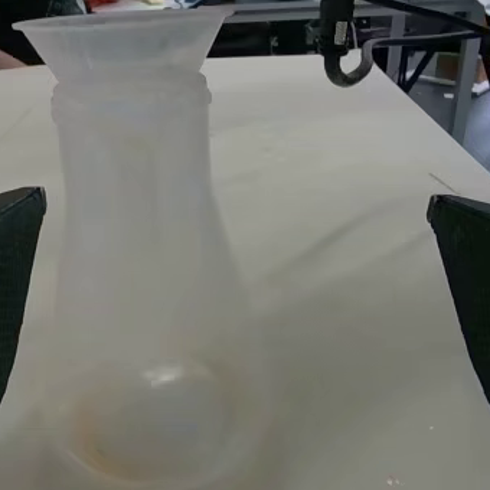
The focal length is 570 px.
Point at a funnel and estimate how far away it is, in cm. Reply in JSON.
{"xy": [87, 46], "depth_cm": 13.9}
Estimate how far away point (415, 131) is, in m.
0.489
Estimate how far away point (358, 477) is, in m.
0.185
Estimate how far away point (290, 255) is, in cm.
31.7
